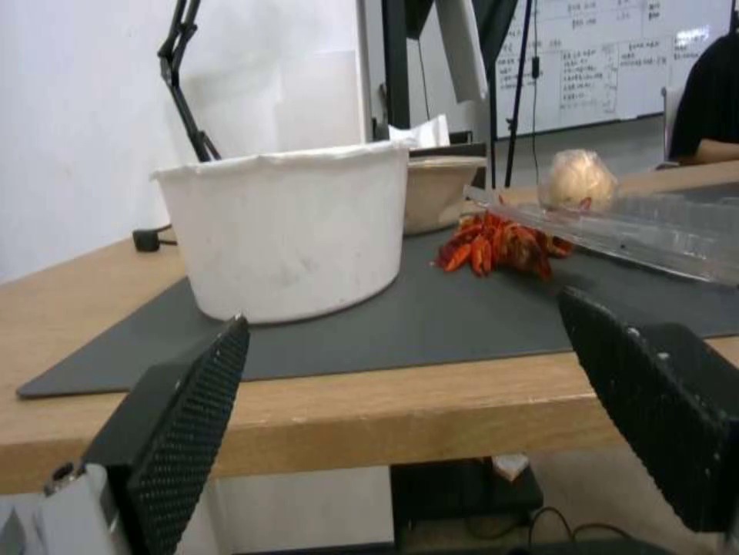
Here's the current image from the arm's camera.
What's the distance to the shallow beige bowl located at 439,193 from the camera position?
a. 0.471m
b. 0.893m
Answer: a.
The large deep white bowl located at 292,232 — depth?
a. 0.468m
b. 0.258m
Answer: b.
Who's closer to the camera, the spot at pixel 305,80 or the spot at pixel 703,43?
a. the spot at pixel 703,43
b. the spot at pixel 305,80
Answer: b.
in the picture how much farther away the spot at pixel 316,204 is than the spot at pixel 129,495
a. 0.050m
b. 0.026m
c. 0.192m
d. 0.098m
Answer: c.
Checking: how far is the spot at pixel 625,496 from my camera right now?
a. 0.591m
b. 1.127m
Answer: b.
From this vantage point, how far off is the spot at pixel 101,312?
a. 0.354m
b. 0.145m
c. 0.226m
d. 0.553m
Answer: a.
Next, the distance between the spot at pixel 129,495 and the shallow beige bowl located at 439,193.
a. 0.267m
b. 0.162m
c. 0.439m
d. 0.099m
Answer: c.
